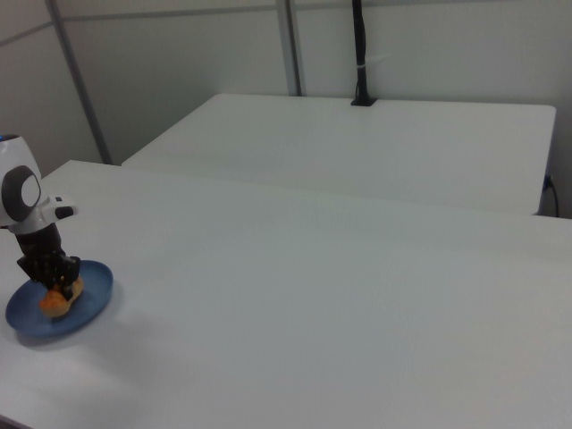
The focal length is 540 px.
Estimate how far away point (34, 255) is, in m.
1.043
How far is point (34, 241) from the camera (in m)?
1.030
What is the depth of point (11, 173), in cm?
90.7
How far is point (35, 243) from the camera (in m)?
1.032
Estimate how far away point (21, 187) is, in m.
0.906
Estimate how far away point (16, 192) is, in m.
0.897
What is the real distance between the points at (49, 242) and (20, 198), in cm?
16.7
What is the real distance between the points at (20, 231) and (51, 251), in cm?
7.1
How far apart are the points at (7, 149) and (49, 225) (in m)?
0.181
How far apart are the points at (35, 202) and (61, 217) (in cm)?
10.2
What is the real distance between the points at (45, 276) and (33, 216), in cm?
16.1
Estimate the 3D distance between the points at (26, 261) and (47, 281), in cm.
5.9
